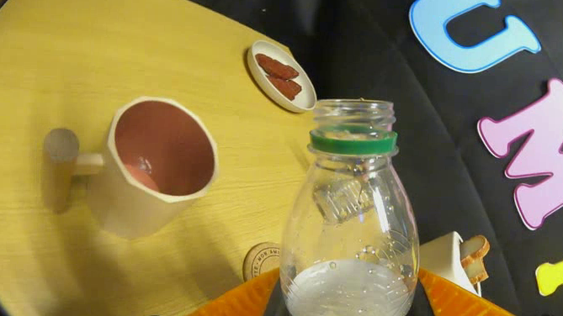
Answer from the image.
Input: what's the gap in depth from the spot at pixel (178, 305) to the spot at pixel (195, 16)
Options: 69.5 centimetres | 32.5 centimetres
Output: 32.5 centimetres
Input: what's the gap in depth from the spot at pixel (387, 140) to the small white dish at (280, 76)
Options: 34.2 centimetres | 50.7 centimetres | 75.2 centimetres
Output: 50.7 centimetres
Input: what's the gap in depth from the spot at pixel (369, 184) to the round cork coaster at (261, 260)
Options: 20.9 centimetres | 10.4 centimetres
Output: 20.9 centimetres
Input: what's the gap in depth from the spot at pixel (273, 182) to the spot at pixel (225, 76)
Options: 7.2 centimetres | 14.7 centimetres
Output: 7.2 centimetres
Input: Would you say the spot at pixel (451, 117) lies more than 76 centimetres from where the camera is?
Options: Yes | No
Output: No
Input: Give an estimate of the distance between the spot at pixel (369, 184) and the round cork coaster at (261, 260).
Options: 53.4 centimetres | 24.9 centimetres
Output: 24.9 centimetres
